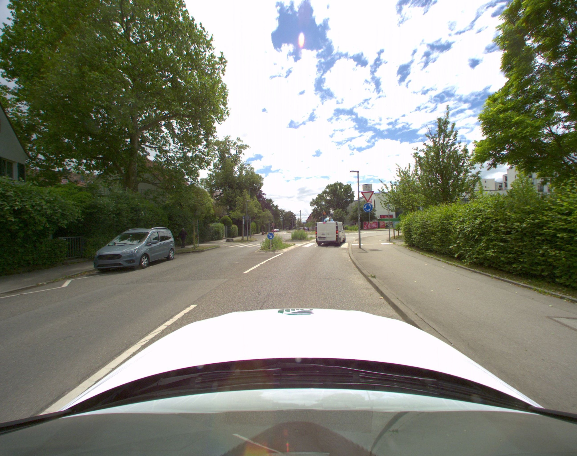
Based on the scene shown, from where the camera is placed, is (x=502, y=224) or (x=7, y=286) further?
(x=7, y=286)

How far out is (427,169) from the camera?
1210 centimetres

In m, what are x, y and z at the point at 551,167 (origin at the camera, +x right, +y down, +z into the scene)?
(7.14, -1.61, 5.95)

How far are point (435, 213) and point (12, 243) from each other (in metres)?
16.0

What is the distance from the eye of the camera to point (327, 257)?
35.7 ft

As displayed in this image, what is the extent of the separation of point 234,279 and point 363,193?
35.3 feet

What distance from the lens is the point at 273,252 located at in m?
12.8

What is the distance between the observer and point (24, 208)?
25.1 feet

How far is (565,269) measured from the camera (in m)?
4.26

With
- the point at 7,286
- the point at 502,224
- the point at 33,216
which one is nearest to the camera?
the point at 502,224

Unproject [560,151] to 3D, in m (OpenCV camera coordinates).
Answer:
(8.25, -2.27, 6.64)

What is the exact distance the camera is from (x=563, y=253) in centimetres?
421

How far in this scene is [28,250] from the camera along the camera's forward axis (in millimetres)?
8120

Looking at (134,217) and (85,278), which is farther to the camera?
(134,217)

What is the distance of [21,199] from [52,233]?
1.65m

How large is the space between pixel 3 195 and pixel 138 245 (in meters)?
4.28

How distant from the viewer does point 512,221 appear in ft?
17.6

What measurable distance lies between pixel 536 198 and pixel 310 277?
5994mm

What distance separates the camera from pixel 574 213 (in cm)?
404

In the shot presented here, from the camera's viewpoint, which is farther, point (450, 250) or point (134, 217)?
point (134, 217)

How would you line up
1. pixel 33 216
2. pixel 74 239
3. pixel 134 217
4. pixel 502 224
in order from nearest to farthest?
pixel 502 224
pixel 33 216
pixel 74 239
pixel 134 217

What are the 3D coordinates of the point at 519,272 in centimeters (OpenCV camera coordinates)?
(585, 116, 557)

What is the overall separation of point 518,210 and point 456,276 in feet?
6.85
